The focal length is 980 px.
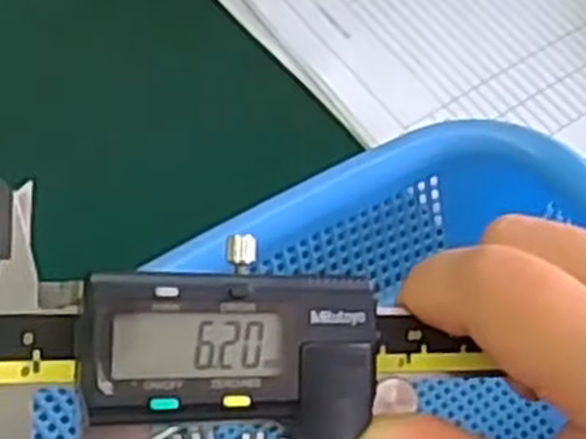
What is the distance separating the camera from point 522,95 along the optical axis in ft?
1.441

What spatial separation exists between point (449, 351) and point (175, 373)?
6.2 centimetres

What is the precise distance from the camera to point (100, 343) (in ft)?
0.611

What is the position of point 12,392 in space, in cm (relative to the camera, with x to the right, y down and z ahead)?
(-5.1, 3.2, 18.8)

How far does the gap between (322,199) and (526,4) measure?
18.9cm

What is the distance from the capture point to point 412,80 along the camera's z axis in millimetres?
451

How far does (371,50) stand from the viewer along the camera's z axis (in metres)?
0.464

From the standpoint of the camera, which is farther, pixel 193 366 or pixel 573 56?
pixel 573 56

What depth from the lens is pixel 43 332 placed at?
0.629 feet

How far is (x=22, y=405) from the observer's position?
18.9cm

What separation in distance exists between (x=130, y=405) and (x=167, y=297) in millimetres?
21

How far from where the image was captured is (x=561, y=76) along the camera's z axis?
443 millimetres

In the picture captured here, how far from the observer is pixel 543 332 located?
0.629 feet

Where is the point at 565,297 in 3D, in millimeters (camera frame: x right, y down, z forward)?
(55, 16, 193)

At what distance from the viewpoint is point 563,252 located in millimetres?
205

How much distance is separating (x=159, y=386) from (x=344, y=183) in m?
0.168

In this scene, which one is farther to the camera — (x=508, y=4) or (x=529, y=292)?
(x=508, y=4)

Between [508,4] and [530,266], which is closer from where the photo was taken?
[530,266]

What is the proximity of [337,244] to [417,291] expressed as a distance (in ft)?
0.464

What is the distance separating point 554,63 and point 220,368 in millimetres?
304

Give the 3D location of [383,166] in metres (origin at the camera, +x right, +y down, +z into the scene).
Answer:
(0.032, -0.019, 0.347)
